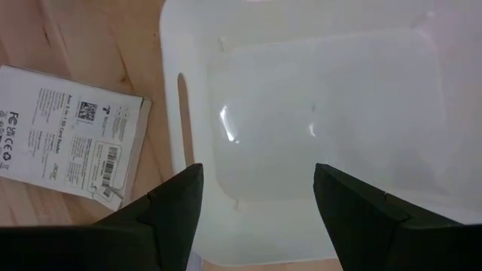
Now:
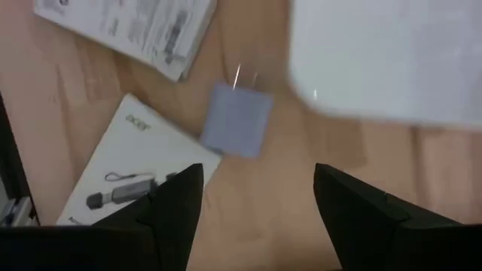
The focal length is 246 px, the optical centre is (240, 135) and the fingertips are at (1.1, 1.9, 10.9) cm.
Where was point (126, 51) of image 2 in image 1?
[68, 191]
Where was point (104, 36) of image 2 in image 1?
[46, 181]
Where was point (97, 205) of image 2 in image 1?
out of view
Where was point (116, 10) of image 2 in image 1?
[53, 157]
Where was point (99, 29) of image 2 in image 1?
[41, 176]
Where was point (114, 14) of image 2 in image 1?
[52, 161]
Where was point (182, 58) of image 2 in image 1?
[118, 190]
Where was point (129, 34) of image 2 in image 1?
[68, 175]
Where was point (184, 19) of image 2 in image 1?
[114, 154]
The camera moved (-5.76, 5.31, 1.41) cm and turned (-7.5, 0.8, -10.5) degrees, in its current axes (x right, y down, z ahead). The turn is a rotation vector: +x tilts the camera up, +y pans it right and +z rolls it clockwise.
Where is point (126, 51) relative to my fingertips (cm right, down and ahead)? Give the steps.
Match in image 1: (68, 191)
Lens distortion: small
Without the rotation = (68, 191) rotated by (7.5, -0.8, 10.5) degrees = (61, 126)
Parallax in y = 126 - 51 = 75 px
Pixels from centre = 126 - 135 = -9 px
Depth = (focal length · move down - pixels from centre · move ahead) / parallax = (246 · 5.31 - (-9) · 1.41) / 75 = (1306.26 - (-12.69)) / 75 = 1318.95 / 75 = 17.6 cm
Right of the camera = (x - centre x) · depth / focal length = (126 - 240) · 17.6 / 246 = -8.2 cm
Down from the camera = (y - centre y) · depth / focal length = (51 - 135) · 17.6 / 246 = -6.0 cm
Offset = (right, down, depth) - fingertips = (-8.2, -6.0, 17.6) - (1.1, 1.9, 10.9) = (-9.3, -7.9, 6.7) cm
If I closed now, would that point be between the fingertips? no
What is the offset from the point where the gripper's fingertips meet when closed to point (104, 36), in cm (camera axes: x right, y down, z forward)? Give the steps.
Match in image 1: (46, 181)
Lens distortion: small
Without the rotation = (46, 181) rotated by (7.5, -0.8, 10.5) degrees = (39, 112)
Parallax in y = 112 - 36 = 76 px
Pixels from centre = 112 - 135 = -23 px
Depth = (focal length · move down - pixels from centre · move ahead) / parallax = (246 · 5.31 - (-23) · 1.41) / 76 = (1306.26 - (-32.43)) / 76 = 1338.69 / 76 = 17.6 cm
Right of the camera ≈ -9.9 cm
Down from the camera ≈ -7.2 cm
Offset = (right, down, depth) - fingertips = (-9.9, -7.2, 17.6) - (1.1, 1.9, 10.9) = (-11.0, -9.1, 6.7) cm
If I closed now, would that point be between the fingertips? no
